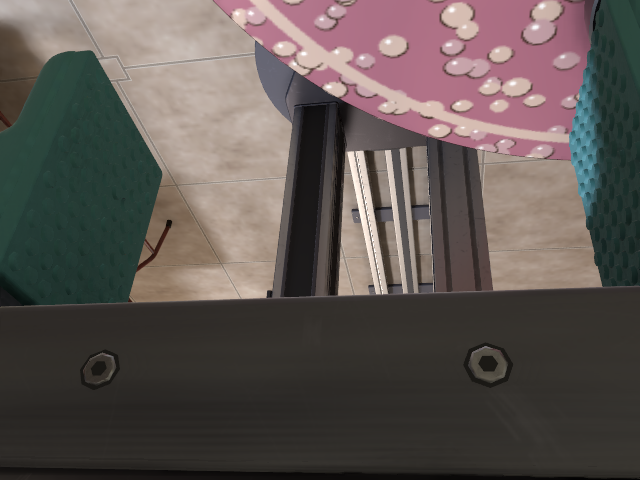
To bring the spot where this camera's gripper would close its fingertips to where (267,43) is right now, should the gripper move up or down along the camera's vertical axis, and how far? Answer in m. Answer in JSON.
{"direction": "up", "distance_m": 0.128}

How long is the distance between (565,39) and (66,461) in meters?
0.493

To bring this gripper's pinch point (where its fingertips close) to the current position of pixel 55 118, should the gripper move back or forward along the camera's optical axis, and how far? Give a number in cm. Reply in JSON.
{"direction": "back", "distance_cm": 1.8}

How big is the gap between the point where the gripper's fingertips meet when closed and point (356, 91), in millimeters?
410

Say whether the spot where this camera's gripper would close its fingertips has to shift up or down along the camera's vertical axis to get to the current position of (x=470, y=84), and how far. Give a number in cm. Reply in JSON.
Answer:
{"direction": "up", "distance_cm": 10.1}

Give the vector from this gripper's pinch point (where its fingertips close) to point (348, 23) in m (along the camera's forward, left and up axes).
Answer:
(0.342, -0.017, 0.137)

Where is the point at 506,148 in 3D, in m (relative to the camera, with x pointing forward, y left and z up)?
(0.571, -0.175, 0.086)

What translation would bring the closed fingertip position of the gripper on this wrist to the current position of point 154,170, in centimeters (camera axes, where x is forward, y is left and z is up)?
(1.8, 4.4, -1.3)

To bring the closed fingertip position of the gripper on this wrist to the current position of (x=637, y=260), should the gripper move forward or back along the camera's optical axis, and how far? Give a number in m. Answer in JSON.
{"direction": "back", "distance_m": 0.036}

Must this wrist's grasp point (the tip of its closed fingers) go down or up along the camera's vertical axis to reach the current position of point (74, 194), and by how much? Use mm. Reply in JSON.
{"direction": "down", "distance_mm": 21}

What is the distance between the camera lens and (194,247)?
6.684 feet

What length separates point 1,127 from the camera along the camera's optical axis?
5.290ft

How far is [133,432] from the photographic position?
0.065 m

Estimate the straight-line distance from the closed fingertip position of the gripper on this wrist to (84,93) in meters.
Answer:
0.051

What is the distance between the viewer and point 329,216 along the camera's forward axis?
980mm

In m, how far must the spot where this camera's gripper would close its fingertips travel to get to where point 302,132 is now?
0.984

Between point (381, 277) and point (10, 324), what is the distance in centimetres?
198.9

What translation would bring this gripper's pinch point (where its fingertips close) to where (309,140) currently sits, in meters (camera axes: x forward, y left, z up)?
(0.955, 0.024, 0.147)

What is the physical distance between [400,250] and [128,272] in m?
1.823

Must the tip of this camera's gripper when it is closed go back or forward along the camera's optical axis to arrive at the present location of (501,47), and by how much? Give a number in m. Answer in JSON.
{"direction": "forward", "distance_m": 0.351}
